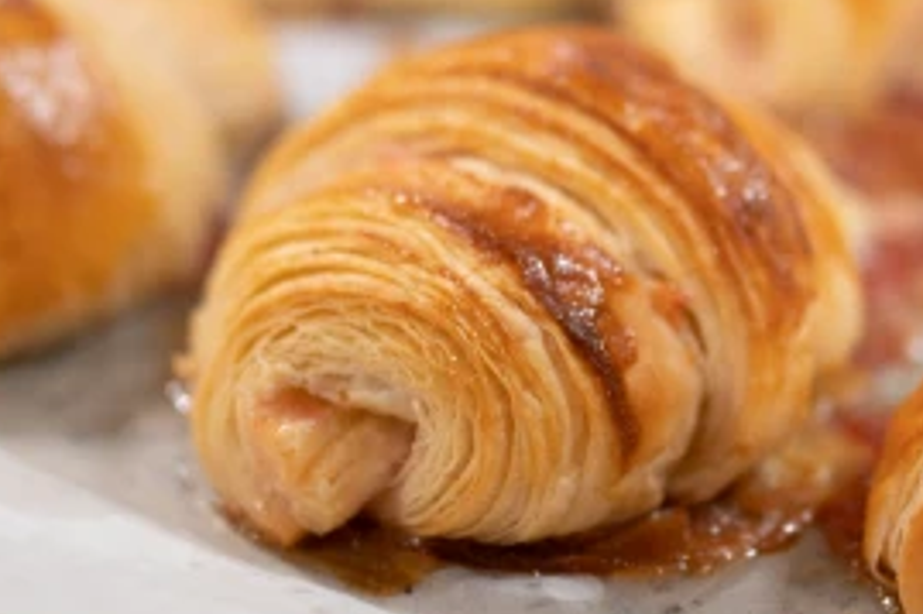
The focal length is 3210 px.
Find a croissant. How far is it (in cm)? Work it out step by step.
Location: (516, 296)
Edges: (200, 379), (838, 221)
Size in pixels = sqrt((838 - 200)^2 + (379 - 221)^2) = 657 px
Actual size: about 9.5 cm
Depth = focal length * actual size / size in pixels = 3210 * 9.5 / 657 = 46.4 cm
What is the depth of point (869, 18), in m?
0.577
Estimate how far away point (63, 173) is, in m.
0.508
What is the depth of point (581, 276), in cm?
45.9
